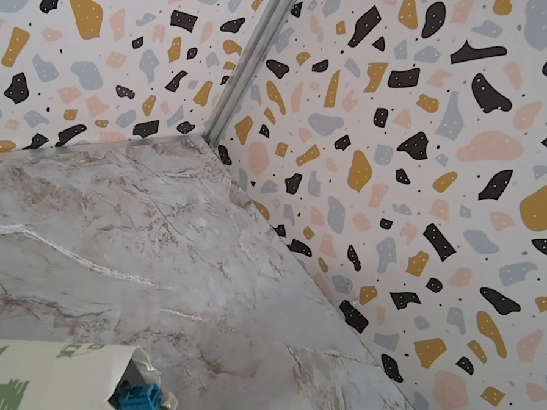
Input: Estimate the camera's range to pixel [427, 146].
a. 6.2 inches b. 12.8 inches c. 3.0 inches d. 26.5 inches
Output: d
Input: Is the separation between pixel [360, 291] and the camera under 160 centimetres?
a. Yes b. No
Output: a
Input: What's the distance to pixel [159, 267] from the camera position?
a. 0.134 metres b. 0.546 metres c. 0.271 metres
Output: b
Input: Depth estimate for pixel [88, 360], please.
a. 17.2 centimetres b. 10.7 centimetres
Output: a
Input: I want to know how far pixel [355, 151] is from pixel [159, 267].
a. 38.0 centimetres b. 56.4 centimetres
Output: a
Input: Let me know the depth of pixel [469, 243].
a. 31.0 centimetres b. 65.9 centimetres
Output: b
